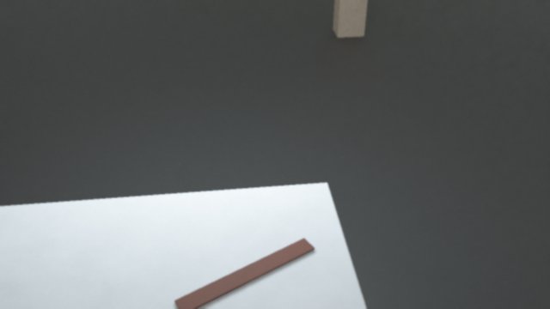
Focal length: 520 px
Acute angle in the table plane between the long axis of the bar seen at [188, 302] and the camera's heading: 57°
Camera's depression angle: 35°
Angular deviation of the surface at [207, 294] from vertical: 89°
